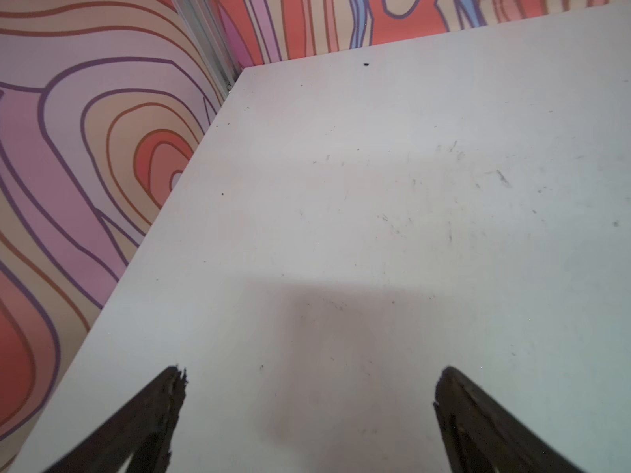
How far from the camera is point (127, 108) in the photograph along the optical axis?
278 mm

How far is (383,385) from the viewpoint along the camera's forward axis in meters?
0.15

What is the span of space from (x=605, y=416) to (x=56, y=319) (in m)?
0.37

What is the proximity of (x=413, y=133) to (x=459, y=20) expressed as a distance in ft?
0.62

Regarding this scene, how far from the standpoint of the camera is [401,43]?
32.3 cm

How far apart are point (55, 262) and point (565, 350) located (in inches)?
14.32

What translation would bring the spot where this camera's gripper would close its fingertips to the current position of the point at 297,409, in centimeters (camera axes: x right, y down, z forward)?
(-0.8, 4.4, 5.7)

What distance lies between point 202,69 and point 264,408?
0.42 m

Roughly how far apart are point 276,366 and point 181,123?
0.32 meters

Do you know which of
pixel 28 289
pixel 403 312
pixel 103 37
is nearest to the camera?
pixel 403 312

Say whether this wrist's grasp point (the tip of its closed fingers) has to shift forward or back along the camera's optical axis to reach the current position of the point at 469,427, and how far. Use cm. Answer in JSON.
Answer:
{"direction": "back", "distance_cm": 1.7}

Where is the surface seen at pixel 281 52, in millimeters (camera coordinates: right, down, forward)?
(-51, -258, 391)

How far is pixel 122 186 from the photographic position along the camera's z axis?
0.896 ft

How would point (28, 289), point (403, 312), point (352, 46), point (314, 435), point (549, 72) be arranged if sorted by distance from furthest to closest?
point (352, 46), point (549, 72), point (28, 289), point (403, 312), point (314, 435)

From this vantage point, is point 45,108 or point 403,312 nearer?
point 403,312

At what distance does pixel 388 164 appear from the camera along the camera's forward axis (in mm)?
229

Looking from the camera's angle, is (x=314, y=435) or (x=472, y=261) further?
(x=472, y=261)

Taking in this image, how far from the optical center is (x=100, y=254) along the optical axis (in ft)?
0.83

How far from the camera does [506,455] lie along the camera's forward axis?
0.07 m

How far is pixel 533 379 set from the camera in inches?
5.31

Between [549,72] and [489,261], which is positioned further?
[549,72]

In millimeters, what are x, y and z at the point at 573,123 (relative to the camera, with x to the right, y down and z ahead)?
(193, -79, 203)

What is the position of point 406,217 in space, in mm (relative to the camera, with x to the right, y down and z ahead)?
(67, -13, 199)

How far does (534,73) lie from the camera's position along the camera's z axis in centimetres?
24.0

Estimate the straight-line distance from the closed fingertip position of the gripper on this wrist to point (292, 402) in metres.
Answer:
0.07

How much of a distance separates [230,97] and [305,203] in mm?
234

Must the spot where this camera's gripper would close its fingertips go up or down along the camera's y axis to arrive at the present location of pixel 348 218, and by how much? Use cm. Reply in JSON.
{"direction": "up", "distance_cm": 6.3}
